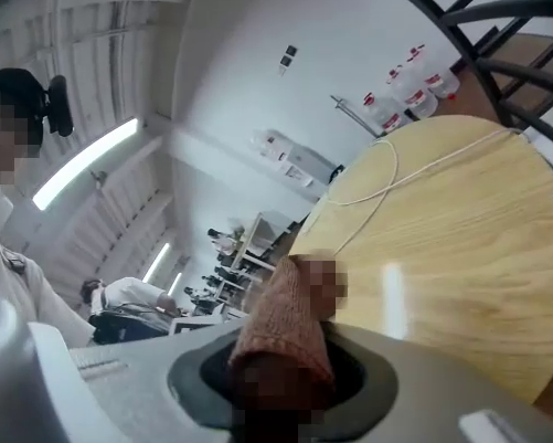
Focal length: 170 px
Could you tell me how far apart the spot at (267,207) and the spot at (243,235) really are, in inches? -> 26.3 in
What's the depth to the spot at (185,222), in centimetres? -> 376.7 cm
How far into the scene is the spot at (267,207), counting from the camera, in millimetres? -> 2728 mm
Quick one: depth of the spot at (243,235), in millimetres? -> 2876 mm
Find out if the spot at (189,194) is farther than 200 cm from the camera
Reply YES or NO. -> YES
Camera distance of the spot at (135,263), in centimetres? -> 312.2 cm
